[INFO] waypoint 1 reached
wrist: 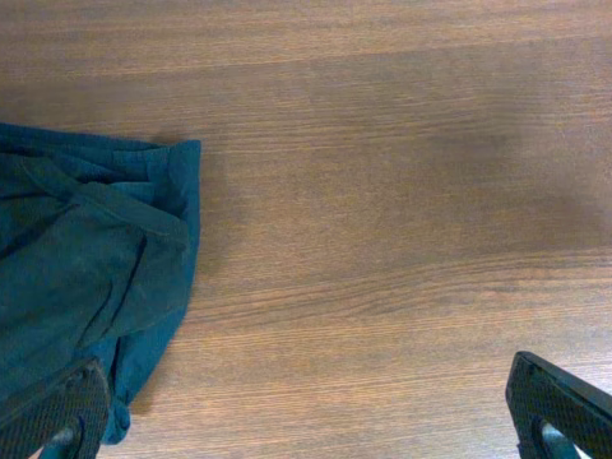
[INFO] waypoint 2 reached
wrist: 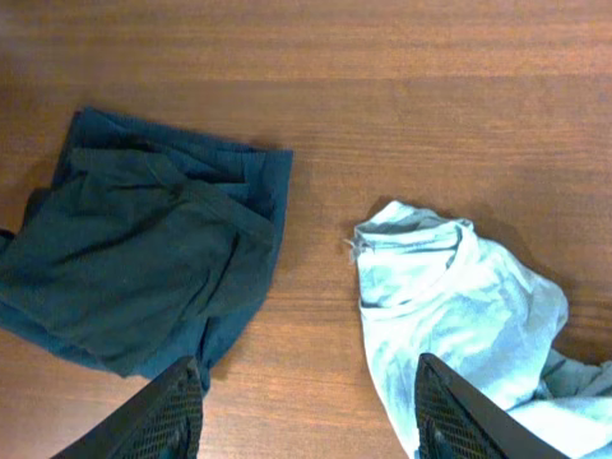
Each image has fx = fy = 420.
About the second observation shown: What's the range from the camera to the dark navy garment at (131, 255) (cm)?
38.0 cm
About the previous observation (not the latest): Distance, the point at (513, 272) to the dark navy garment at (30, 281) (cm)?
41.4 cm
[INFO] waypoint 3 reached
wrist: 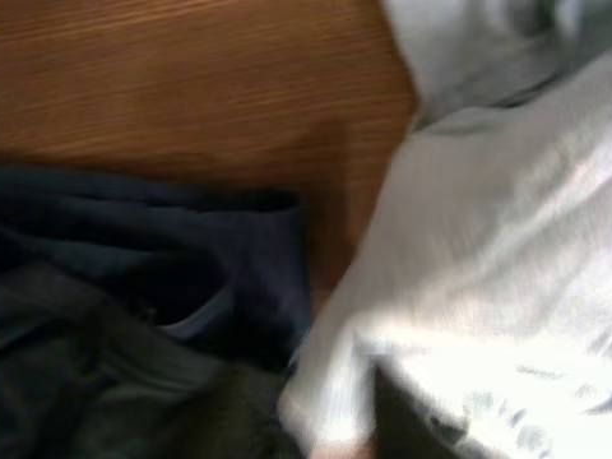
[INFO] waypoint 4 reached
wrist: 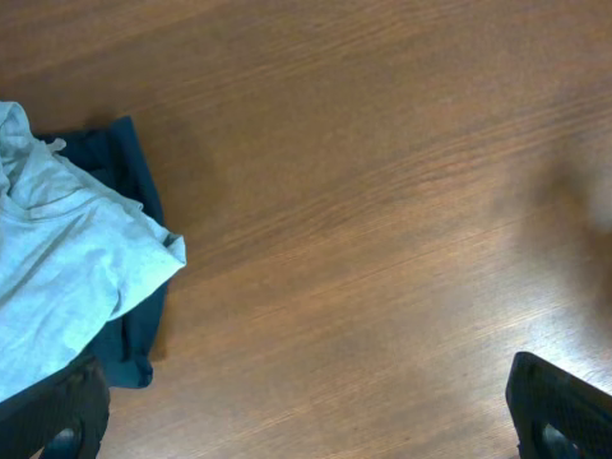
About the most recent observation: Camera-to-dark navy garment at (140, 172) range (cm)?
40.9 cm
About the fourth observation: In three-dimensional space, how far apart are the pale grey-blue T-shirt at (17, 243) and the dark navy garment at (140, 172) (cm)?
12.2 cm
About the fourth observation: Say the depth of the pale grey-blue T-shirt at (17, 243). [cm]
34.1 cm
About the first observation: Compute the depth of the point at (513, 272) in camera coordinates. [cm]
39.4 cm
